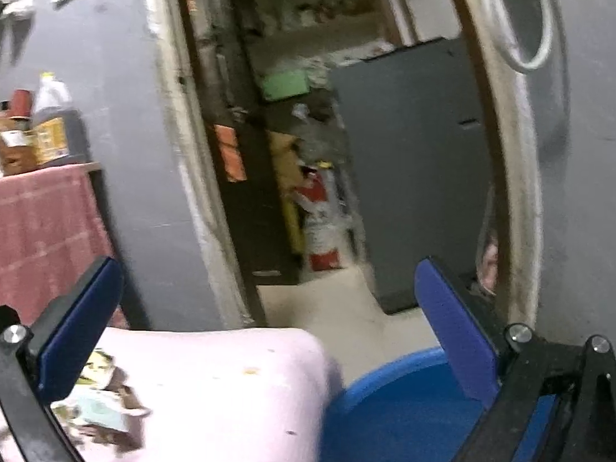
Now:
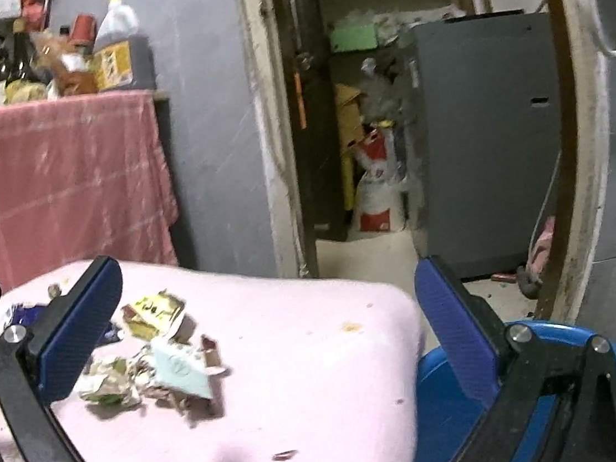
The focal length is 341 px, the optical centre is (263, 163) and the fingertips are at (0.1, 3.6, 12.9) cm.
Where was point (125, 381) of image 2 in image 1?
[65, 421]
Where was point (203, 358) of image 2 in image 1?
[121, 400]
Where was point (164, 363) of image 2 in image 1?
[88, 405]
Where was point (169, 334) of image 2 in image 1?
[104, 384]
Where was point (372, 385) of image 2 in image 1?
[266, 419]
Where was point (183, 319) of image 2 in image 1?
[114, 371]
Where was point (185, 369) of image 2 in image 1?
[104, 409]
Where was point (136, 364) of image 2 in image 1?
[73, 408]
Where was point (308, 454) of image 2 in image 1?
out of view
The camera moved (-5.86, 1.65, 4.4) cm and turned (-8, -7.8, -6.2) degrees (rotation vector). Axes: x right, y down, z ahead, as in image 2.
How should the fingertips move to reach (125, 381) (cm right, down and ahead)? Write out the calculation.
Same point in image 1: (65, 421)
Lens distortion: too large to triangulate
Estimated depth ~ 18.0 cm
Right of the camera ~ -9.3 cm
Down from the camera ~ 14.6 cm
Offset = (right, down, depth) - fingertips = (-9.3, 14.6, 18.0) - (0.1, 3.6, 12.9) = (-9.4, 11.0, 5.1) cm
Between the fingers? no
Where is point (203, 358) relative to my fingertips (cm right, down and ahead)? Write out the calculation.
Same point in image 1: (121, 400)
Lens distortion: too large to triangulate
Estimated depth ~ 18.7 cm
Right of the camera ~ -3.7 cm
Down from the camera ~ 12.3 cm
Offset = (right, down, depth) - fingertips = (-3.7, 12.3, 18.7) - (0.1, 3.6, 12.9) = (-3.8, 8.7, 5.8) cm
Between the fingers? no
